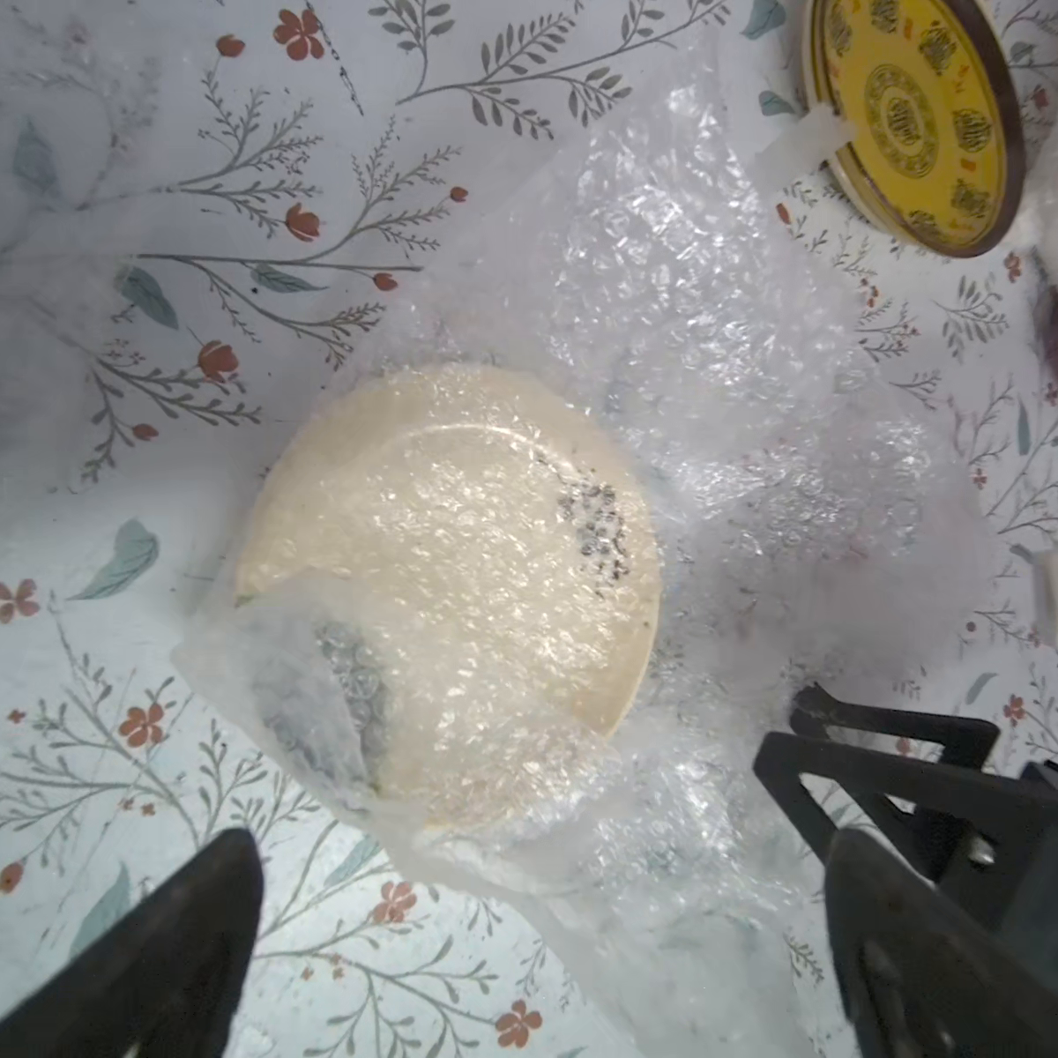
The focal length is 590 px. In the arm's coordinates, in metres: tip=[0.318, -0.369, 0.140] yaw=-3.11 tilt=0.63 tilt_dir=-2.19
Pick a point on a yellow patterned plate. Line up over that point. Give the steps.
Yellow patterned plate: pixel (915, 118)
Where the gripper would land: (407, 682)
Offset right in the picture ≈ 0.264 m
Offset up in the picture ≈ 0.256 m
Picture right, in the arm's axes = (cos(yaw), sin(yaw)) = (cos(-3.11), sin(-3.11)) = (-1.000, -0.032)
Picture up, in the arm's axes = (-sin(yaw), cos(yaw)) = (0.032, -1.000)
Move = offset right * picture right + offset up * picture up = 0.264 * (-1.000, -0.032) + 0.256 * (0.032, -1.000) = (-0.256, -0.264) m
Target = tip + move = (0.318, -0.369) + (-0.256, -0.264) = (0.062, -0.633) m
Length of the move = sqrt((-0.256)^2 + (-0.264)^2) = 0.368 m
Already lined up (within 0.02 m)? 0.368 >= 0.02, so no
